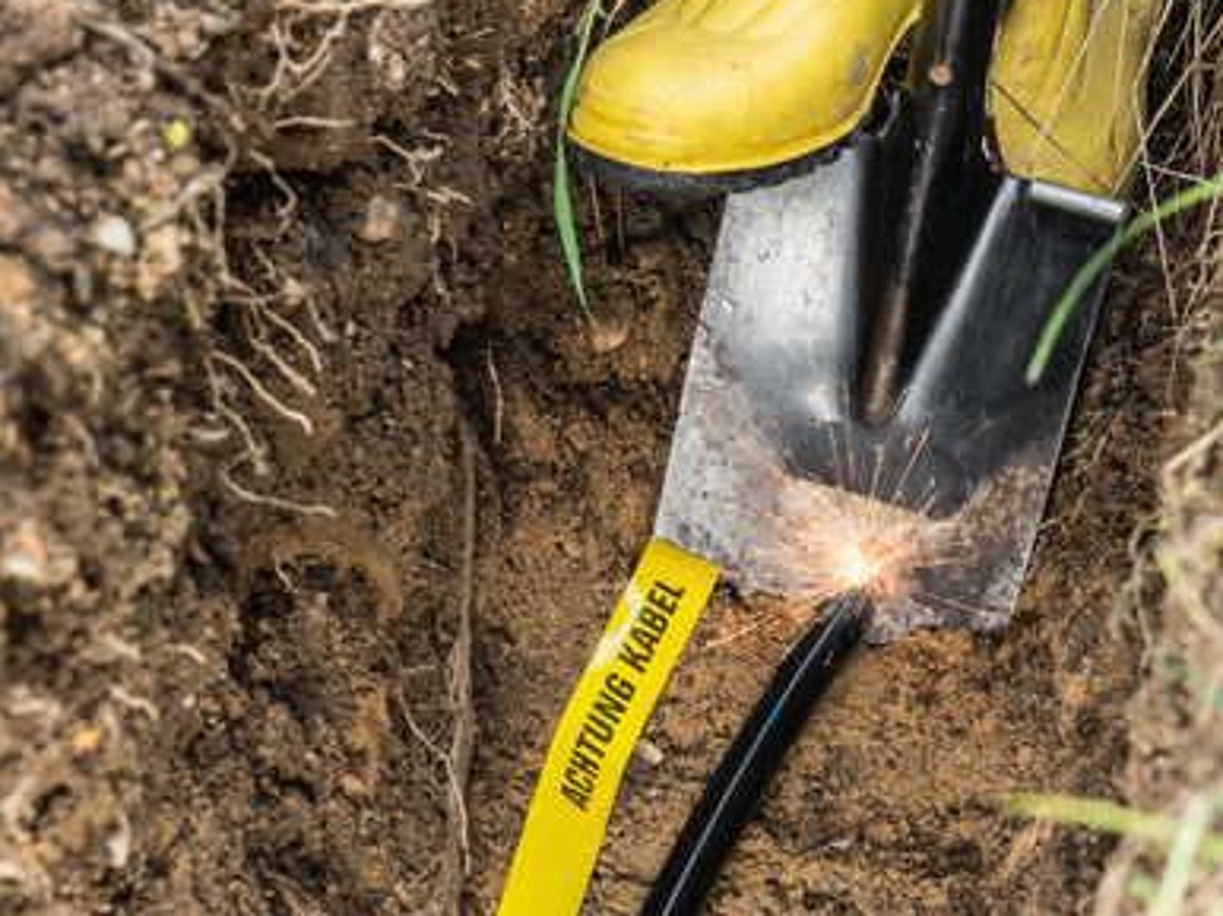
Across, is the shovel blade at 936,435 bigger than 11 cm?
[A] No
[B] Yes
[B]
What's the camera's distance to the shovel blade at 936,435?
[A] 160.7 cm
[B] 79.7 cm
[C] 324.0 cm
[B]
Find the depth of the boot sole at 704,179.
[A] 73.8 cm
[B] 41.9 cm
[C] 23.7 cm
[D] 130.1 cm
[A]
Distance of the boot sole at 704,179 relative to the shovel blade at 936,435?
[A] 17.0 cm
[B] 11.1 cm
[A]
